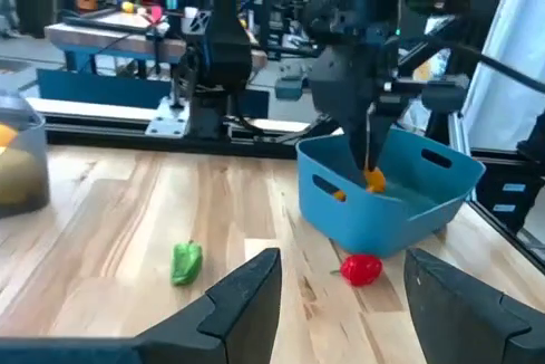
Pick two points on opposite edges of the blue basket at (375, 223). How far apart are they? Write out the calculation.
Real span ~ 20.8 cm
Opposite edges: (299, 202), (475, 185)
Span in pixels = sqrt((475 - 299)**2 + (202 - 185)**2) = 177 px
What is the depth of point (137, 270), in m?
0.298
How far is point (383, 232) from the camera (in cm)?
33.2
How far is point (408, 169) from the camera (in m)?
0.497
